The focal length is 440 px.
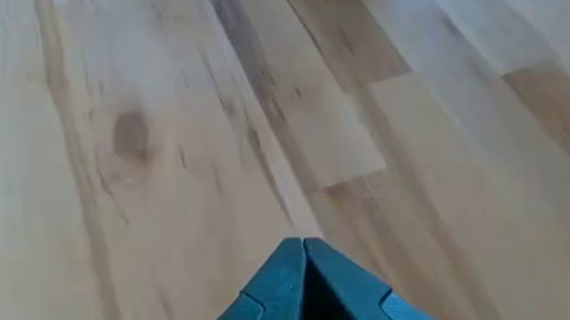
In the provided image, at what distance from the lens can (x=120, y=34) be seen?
9.63 inches

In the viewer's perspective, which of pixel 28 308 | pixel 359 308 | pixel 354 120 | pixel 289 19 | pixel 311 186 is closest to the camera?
pixel 359 308

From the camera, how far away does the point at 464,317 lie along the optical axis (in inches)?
6.88

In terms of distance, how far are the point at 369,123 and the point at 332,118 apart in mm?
18

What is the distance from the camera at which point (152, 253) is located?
179mm

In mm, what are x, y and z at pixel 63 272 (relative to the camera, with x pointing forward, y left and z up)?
(171, 90, -45)

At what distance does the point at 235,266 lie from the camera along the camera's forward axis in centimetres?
17.8

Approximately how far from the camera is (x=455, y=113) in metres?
0.231

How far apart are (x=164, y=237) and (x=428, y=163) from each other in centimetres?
12.7

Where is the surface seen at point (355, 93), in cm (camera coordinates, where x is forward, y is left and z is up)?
(23.4, -3.7, 3.5)

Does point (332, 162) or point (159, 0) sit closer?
point (332, 162)

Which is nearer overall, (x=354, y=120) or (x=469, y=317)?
(x=469, y=317)

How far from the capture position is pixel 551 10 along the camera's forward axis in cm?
28.3

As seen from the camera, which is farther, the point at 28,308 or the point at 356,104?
the point at 356,104

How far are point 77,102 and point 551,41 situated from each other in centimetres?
27.0

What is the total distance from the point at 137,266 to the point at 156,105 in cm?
8.4

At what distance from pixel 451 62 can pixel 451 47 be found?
0.012 m

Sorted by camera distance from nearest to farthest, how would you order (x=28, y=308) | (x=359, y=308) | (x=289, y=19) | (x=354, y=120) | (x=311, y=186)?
(x=359, y=308)
(x=28, y=308)
(x=311, y=186)
(x=354, y=120)
(x=289, y=19)

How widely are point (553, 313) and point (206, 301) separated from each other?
0.461 ft

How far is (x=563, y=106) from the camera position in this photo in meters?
0.240

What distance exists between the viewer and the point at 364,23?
0.264m

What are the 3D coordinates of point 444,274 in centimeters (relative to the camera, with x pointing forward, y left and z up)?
(18.4, -6.6, -4.8)

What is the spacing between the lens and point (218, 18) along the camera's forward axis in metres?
0.258
